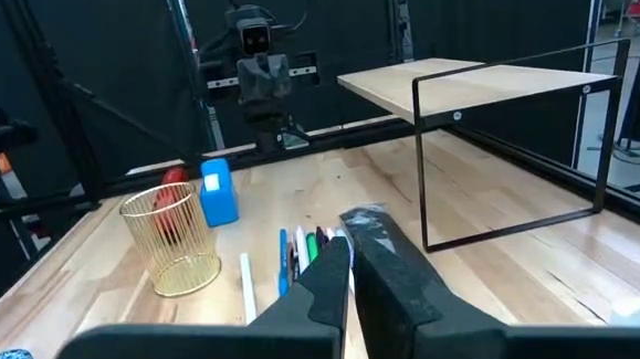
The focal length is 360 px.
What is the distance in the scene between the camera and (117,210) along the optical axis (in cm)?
65.5

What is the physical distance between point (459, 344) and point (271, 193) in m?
0.567

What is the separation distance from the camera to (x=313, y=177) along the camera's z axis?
639mm

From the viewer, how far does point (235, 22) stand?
21.76 inches

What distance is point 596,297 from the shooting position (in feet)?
0.952

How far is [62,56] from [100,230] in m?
1.083

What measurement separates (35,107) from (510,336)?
5.517ft

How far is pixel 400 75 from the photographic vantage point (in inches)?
22.42

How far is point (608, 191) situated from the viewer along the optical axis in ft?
1.302

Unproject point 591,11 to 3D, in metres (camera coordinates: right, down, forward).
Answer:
(1.189, -0.735, 1.588)

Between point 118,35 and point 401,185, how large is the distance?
1.290 m

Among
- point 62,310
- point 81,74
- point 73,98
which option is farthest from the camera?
point 81,74

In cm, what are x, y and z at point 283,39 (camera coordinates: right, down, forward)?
(-5.8, -22.0, 56.6)

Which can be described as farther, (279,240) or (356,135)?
(356,135)

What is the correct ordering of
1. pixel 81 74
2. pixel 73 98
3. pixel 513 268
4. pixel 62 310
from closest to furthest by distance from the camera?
1. pixel 513 268
2. pixel 62 310
3. pixel 73 98
4. pixel 81 74

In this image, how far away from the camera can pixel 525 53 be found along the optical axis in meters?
1.603

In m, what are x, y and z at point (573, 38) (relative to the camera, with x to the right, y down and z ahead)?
(1.129, -0.631, 1.615)

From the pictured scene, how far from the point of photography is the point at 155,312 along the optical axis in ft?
1.207

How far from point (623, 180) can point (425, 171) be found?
2186mm

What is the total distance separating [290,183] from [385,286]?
56.2cm

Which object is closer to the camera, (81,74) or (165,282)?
(165,282)

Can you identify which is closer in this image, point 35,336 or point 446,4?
point 35,336

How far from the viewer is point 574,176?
0.447 meters
